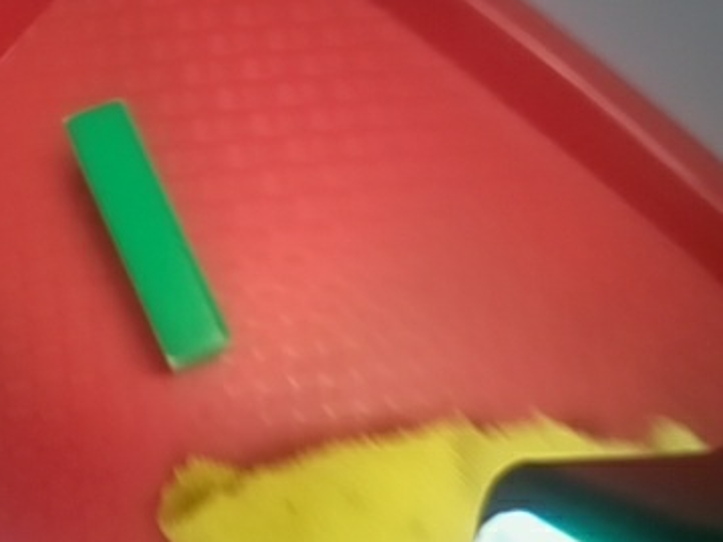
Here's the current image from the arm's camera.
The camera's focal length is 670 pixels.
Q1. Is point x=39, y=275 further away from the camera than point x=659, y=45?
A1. no

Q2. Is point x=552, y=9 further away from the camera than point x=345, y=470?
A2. yes

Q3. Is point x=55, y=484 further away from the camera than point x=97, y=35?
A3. no

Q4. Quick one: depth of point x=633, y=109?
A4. about 7.7 inches

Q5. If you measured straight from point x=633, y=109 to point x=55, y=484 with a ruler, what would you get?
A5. about 7.2 inches

